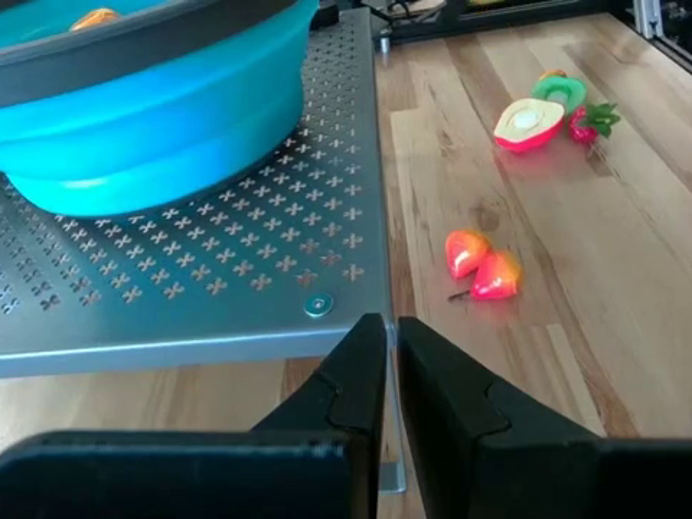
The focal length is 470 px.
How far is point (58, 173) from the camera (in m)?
0.169
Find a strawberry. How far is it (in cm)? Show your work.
Pixel: (594, 117)
Opposite edges: (569, 126), (618, 122)
Size in pixels = √((618 − 569)² + (126 − 122)²) = 49 px
Real size ≈ 4.2 cm
Depth = focal length × real size / size in pixels = 470 × 4.2 / 49 = 40.3 cm
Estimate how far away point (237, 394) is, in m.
0.291
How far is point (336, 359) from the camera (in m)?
0.081
